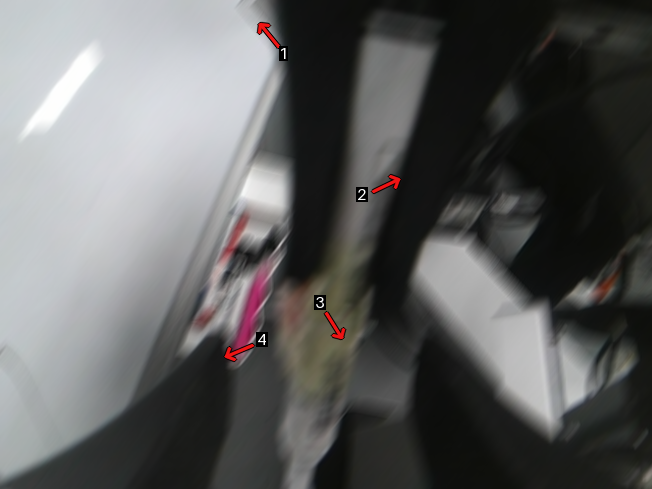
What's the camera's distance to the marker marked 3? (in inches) 4.3 inches
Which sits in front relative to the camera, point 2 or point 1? Point 2
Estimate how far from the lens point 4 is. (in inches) 3.9 inches
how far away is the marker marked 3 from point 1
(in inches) 21.5 inches
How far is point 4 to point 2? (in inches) 1.9 inches
